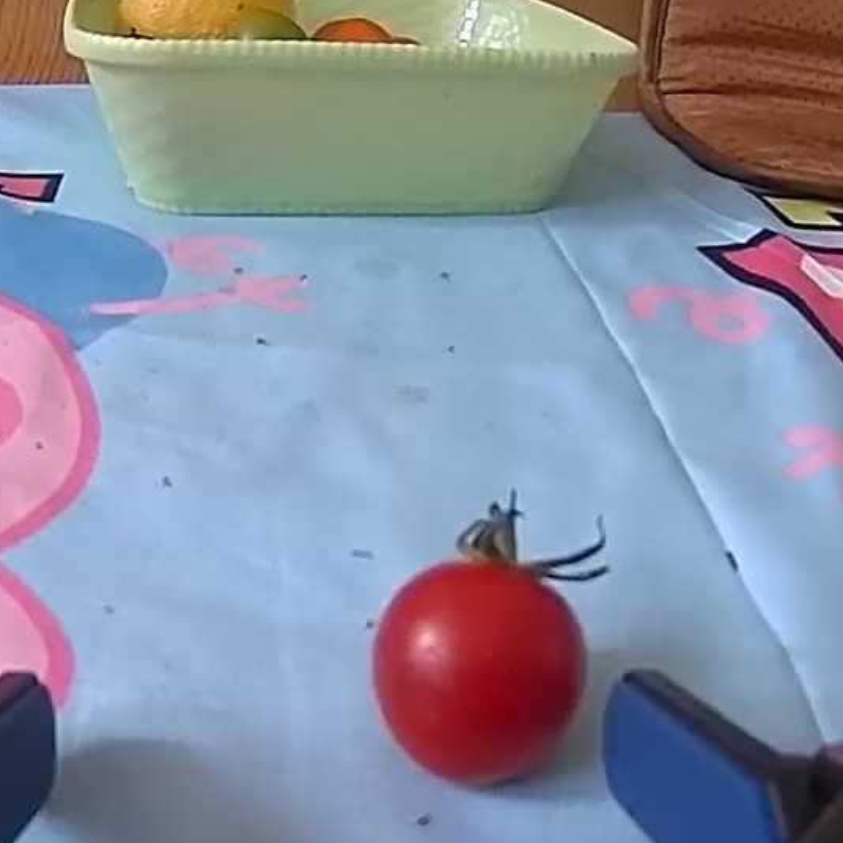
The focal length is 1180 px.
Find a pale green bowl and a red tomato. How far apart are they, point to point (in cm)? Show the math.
Pale green bowl: pixel (477, 117), depth ≈ 32.1 cm
Red tomato: pixel (477, 662), depth ≈ 14.8 cm
Gap in the image plane ≈ 11.8 cm
Depth gap = 32.1 - 14.8 = 17.3 cm
Distance = sqrt(gap in the image plane^2 + depth gap^2) = sqrt(11.8^2 + 17.3^2) = 20.9 cm
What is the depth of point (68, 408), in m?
0.236
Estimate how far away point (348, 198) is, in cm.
33.6
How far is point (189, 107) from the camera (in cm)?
30.8
